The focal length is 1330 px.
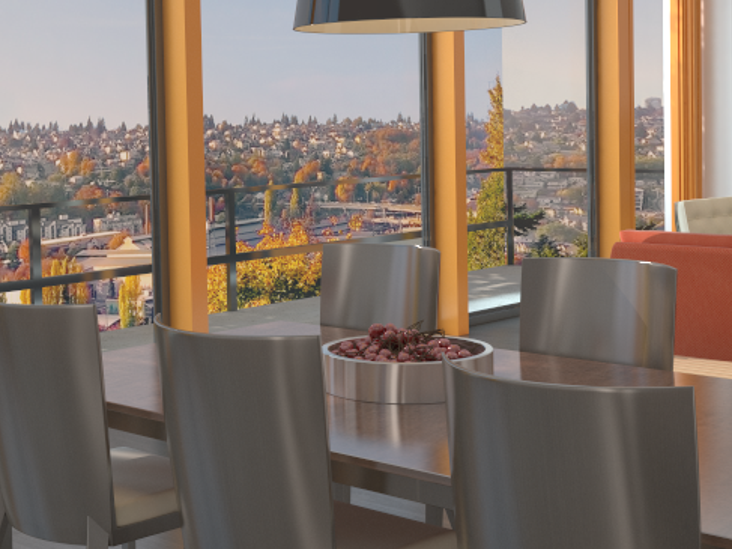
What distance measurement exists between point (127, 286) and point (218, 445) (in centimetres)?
401

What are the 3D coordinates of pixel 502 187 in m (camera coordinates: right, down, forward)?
(0.91, -0.59, 9.00)

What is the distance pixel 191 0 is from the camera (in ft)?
21.3

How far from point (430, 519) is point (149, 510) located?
2.57 feet

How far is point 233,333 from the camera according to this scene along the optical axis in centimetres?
419

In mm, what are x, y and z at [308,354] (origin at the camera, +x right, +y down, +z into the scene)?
(-112, 153, 2598)

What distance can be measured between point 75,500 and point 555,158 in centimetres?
677

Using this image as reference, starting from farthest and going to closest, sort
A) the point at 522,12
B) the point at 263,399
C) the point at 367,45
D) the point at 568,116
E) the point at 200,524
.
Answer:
the point at 568,116 → the point at 367,45 → the point at 522,12 → the point at 200,524 → the point at 263,399

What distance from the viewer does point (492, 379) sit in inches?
85.9

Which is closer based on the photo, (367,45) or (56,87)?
(56,87)

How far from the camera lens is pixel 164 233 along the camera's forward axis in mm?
6690

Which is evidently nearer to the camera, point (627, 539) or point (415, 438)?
point (627, 539)

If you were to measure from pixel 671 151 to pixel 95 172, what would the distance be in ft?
18.3

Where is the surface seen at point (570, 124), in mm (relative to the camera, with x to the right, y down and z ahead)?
(1443, -1071, 9591)

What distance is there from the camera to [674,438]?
6.94 feet

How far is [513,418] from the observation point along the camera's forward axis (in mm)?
2171

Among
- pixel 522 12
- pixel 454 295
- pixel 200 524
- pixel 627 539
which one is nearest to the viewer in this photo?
pixel 627 539

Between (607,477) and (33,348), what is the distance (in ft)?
4.85

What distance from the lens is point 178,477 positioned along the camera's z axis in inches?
111

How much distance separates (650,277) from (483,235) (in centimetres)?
513

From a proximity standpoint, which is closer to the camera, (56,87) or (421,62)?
(56,87)

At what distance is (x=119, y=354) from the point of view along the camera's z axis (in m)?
3.84

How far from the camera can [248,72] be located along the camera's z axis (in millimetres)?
7113
